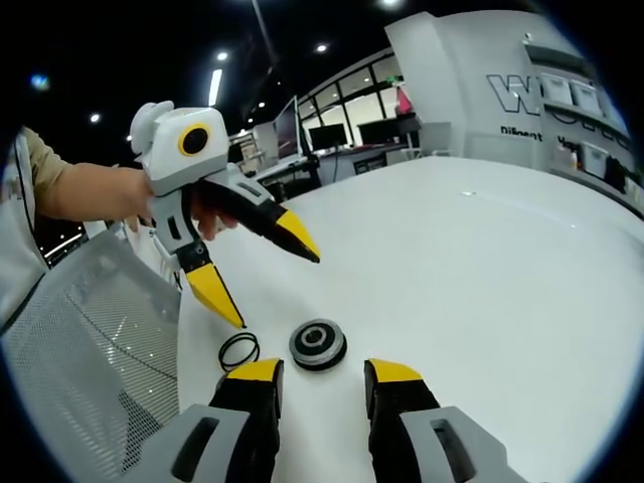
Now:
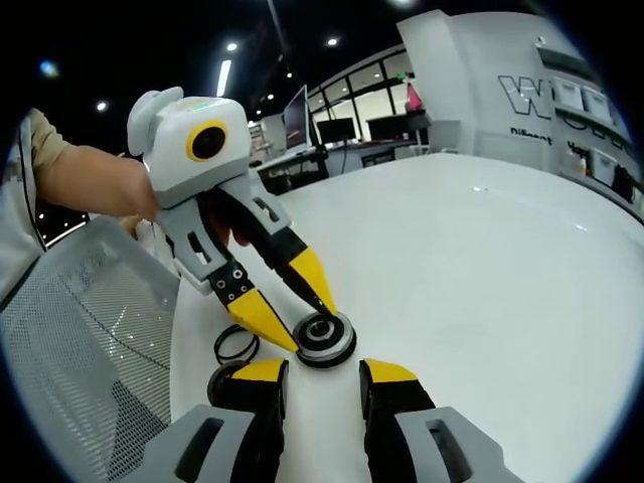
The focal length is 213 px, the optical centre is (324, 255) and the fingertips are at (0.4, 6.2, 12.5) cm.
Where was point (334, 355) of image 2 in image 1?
[326, 359]
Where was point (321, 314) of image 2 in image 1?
[314, 323]
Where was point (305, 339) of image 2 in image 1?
[300, 345]
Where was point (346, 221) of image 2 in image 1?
[338, 231]
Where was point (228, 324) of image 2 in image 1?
[230, 333]
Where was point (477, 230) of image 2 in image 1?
[466, 234]
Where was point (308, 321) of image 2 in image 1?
[303, 329]
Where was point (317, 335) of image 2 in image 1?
[311, 342]
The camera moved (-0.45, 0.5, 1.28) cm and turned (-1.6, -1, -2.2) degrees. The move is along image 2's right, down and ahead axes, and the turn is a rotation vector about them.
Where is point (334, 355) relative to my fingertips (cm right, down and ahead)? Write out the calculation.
In image 1: (326, 359)
Lens distortion: small
With the camera's turn undone = (326, 359) rotated by (1.6, 1, 2.2) degrees = (326, 352)
Parallax in x = 326 - 334 = -8 px, too small to triangulate
Estimated depth ≈ 12.1 cm
Right of the camera ≈ 0.6 cm
Down from the camera ≈ 6.1 cm
From the fingertips = (right, down, depth) - fingertips = (0.6, 6.1, 12.1) - (0.4, 6.2, 12.5) = (0.2, -0.1, -0.4) cm
Between the fingers? yes
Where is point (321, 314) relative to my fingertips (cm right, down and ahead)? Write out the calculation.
In image 1: (314, 323)
Lens distortion: small
With the camera's turn undone = (314, 323) rotated by (1.6, 1, 2.2) degrees = (315, 316)
Parallax in x = 315 - 321 = -6 px, too small to triangulate
Estimated depth ≈ 14.6 cm
Right of the camera = (x - centre x) * depth / focal length = (321 - 324) * 14.6 / 213 = -0.2 cm
Down from the camera = (y - centre y) * depth / focal length = (314 - 255) * 14.6 / 213 = 4.0 cm
From the fingertips = (right, down, depth) - fingertips = (-0.2, 4.0, 14.6) - (0.4, 6.2, 12.5) = (-0.6, -2.2, 2.1) cm
Between the fingers? no
